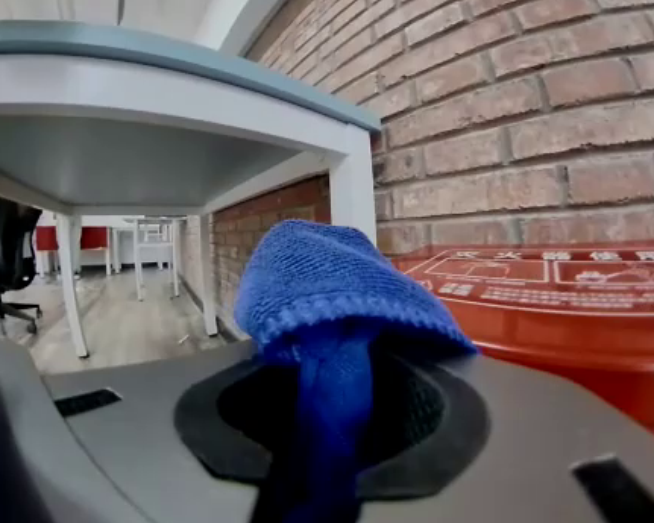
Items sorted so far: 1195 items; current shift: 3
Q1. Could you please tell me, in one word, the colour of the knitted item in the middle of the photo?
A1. Blue

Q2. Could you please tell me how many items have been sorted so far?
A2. 1195 items

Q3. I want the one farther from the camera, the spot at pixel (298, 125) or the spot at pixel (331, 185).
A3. spot at pixel (331, 185)

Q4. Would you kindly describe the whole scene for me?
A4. A piece of knitted fabric is held up close to the camera, in front of a brick wall. A pale-framed table stands to the left, and a glossy box with white printed markings sits to the right. Further back there are more tables and seats on a light floor.

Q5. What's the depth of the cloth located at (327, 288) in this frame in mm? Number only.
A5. 71

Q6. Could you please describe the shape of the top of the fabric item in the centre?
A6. Its top is rounded, like a dome.

